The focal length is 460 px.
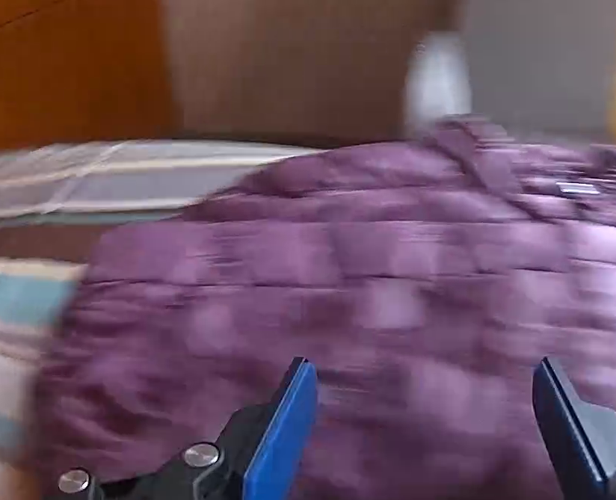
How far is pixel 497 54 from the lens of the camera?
2.574ft

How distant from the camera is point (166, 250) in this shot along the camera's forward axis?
8.45 inches

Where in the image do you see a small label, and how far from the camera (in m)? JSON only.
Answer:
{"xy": [575, 188], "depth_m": 0.219}

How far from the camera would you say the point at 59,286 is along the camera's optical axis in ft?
0.916

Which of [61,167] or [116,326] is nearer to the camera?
[116,326]

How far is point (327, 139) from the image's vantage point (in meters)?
1.386

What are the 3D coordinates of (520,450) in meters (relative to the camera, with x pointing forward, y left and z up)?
(0.115, -0.060, -0.060)

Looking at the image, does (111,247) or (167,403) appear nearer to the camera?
(167,403)

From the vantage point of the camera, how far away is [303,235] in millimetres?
207

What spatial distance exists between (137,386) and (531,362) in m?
0.138

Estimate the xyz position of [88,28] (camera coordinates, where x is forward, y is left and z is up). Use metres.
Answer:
(1.044, 0.630, 0.579)

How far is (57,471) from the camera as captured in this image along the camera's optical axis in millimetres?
134

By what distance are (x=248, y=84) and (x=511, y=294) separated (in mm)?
1362

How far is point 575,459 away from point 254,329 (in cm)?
12.0

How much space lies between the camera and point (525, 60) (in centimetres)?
76.9

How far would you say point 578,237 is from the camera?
185 mm

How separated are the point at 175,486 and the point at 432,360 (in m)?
0.102

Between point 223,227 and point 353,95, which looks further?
point 353,95
